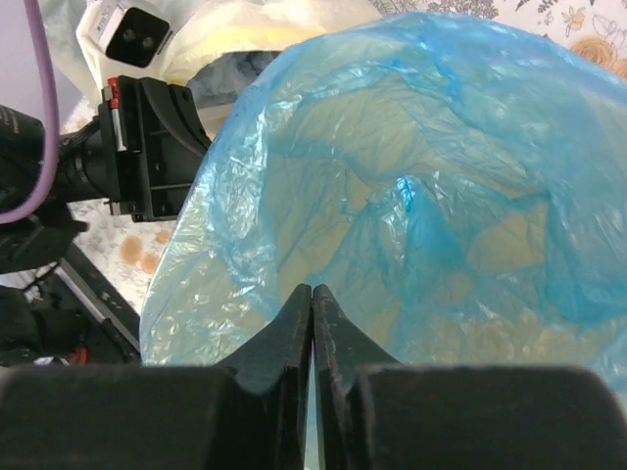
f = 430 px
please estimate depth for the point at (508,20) 43.9cm
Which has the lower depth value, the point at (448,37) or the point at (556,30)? the point at (448,37)
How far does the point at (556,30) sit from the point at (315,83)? 35.3cm
